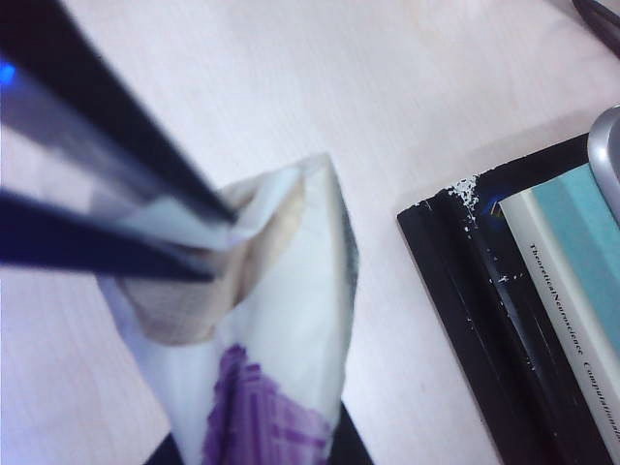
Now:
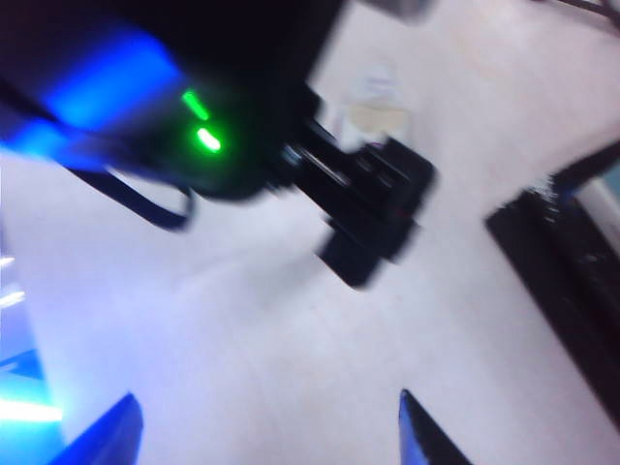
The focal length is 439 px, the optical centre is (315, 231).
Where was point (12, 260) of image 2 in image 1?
out of view
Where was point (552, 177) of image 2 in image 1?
[475, 178]
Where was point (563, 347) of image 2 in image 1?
[459, 368]
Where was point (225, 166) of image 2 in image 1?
moved
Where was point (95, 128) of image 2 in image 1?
moved
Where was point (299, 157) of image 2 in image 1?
moved
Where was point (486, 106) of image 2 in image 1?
[421, 78]
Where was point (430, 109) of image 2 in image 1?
[356, 73]
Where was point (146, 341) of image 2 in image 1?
out of view
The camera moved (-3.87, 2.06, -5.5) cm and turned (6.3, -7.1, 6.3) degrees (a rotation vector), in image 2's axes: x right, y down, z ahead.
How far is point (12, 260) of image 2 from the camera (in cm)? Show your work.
Same point in image 1: out of view, so can't triangulate
Estimated depth ≈ 32.1 cm
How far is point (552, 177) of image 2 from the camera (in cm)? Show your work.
Same point in image 1: (475, 178)
Lens distortion: small
With the camera's turn undone = (475, 178) rotated by (-6.3, 7.1, -6.3) degrees = (533, 204)
Parallax in y = 204 − 177 = 27 px
Pixels from centre = 204 − 231 = -27 px
Depth = (focal length × move down − pixels from centre × move ahead) / parallax = (439 × 2.06 − (-27) × (-5.5)) / 27 = (904.34 − 148.5) / 27 = 755.84 / 27 = 28.0 cm
